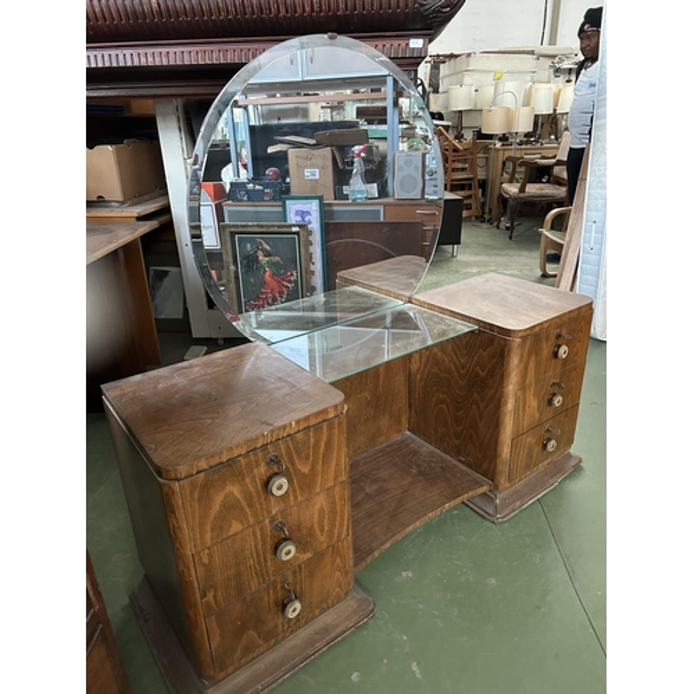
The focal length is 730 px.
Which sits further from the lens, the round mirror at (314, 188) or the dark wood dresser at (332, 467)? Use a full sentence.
For the dark wood dresser at (332, 467) versus the round mirror at (314, 188), the deeper object is the round mirror.

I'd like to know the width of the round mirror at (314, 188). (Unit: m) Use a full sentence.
The width across the round mirror at (314, 188) works out to 0.82m.

